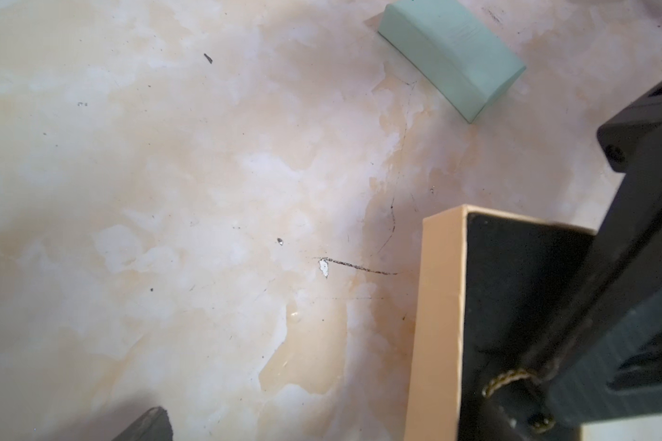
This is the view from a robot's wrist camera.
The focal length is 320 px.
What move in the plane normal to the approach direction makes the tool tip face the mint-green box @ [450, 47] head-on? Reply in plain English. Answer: Needs 2.9 inches right and 3.9 inches up to point at the mint-green box @ [450, 47].
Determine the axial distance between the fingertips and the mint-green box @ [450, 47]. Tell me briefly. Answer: 5.9 inches more.
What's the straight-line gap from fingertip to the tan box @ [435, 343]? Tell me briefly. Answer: 1.7 inches, roughly.
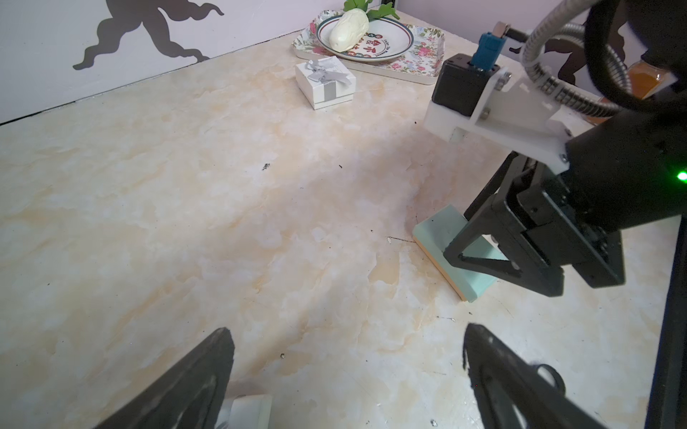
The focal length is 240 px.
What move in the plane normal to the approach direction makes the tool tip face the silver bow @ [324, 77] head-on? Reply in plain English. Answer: Needs 1.3 inches left and 3.3 inches up to point at the silver bow @ [324, 77].
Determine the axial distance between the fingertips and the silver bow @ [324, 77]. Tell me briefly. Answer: 13.7 inches more.
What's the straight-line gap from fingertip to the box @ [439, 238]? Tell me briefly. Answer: 6.8 inches, roughly.
